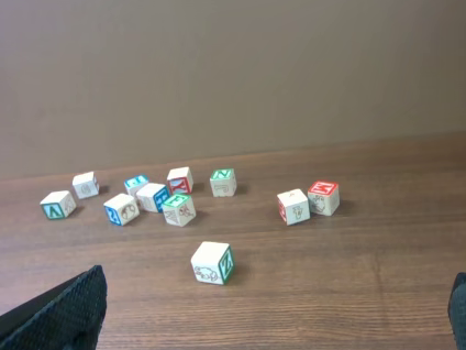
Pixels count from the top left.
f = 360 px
the pale cube near <179, 210> horizontal offset from tool tip ... 127 mm left
range to the ball cube near <121, 205> from gripper tips ... 436 mm
estimated depth of the pale cube near <179, 210> ... 453 mm
